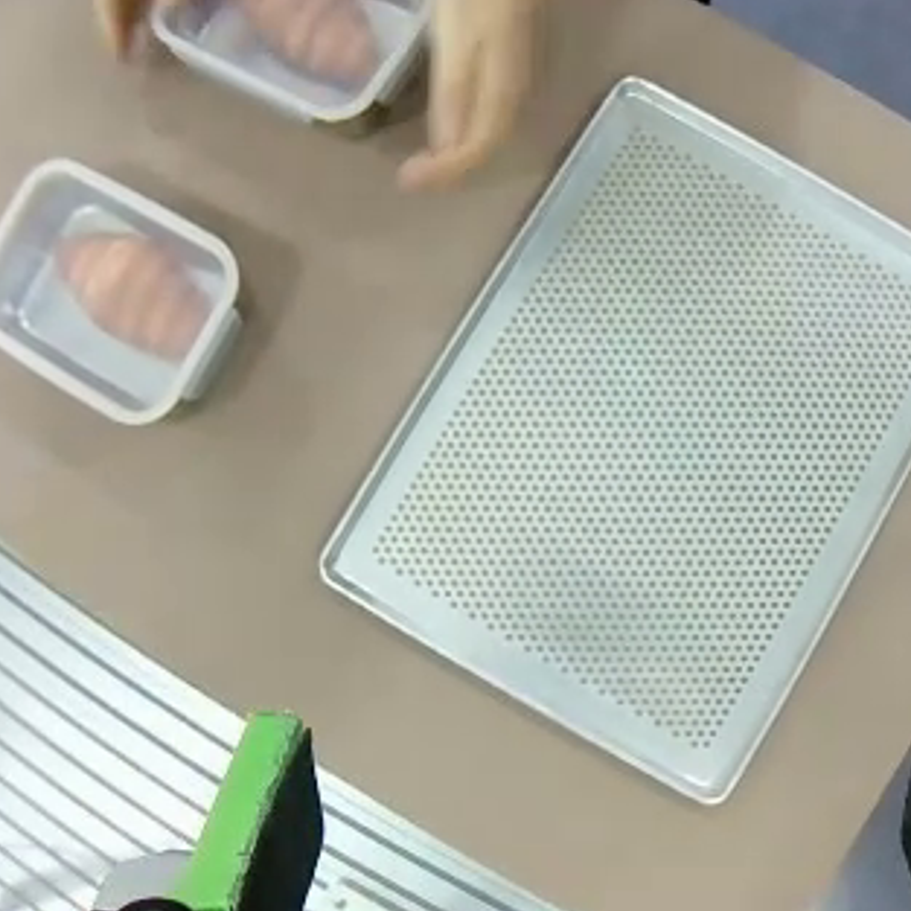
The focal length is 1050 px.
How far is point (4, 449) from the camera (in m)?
0.680
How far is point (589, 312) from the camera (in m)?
0.700
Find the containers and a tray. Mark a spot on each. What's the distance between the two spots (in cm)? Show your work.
Containers: pixel (106, 289), depth ≈ 65.1 cm
Tray: pixel (665, 429), depth ≈ 69.2 cm
Gap across the image ≈ 38.8 cm
Depth gap = 69.2 - 65.1 = 4.1 cm
Straight-line distance = √(gap across the image² + depth gap²) = √(38.8² + 4.1²) = 39.0 cm
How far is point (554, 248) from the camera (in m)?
0.704
